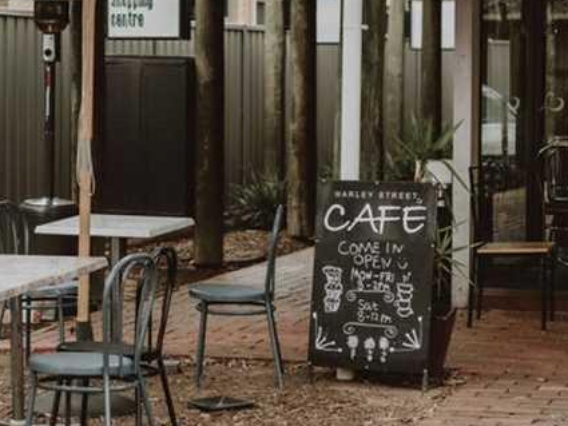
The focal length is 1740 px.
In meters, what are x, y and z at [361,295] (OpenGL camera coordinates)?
(0.41, -0.44, -9.16)

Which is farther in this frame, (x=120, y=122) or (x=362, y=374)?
(x=120, y=122)

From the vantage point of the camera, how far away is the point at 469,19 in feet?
39.2

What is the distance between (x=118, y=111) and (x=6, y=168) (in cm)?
106

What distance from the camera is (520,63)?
1217cm

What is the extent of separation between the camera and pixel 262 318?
11504mm

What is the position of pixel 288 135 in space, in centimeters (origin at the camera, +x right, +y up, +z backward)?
(4, 82, -1836)

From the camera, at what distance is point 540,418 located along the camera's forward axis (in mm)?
8338

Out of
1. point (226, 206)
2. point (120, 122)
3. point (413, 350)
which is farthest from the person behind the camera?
point (226, 206)

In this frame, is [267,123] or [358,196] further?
[267,123]

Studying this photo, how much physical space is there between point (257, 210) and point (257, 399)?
8843 mm

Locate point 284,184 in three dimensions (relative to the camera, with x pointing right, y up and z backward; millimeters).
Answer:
(0, 287, -17750)

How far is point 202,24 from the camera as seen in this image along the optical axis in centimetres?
1424

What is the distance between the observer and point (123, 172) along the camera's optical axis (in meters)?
14.3

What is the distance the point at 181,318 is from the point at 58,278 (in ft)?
13.1

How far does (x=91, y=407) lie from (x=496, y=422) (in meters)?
1.93

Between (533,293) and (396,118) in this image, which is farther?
(396,118)

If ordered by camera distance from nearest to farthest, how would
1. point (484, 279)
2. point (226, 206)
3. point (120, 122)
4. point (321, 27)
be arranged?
point (484, 279) → point (120, 122) → point (226, 206) → point (321, 27)

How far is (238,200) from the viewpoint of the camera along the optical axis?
58.7 feet

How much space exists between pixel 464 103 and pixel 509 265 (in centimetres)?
125

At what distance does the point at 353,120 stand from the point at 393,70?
36.2 ft

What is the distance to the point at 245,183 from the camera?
18.6 m

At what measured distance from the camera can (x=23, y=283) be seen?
7.16 m
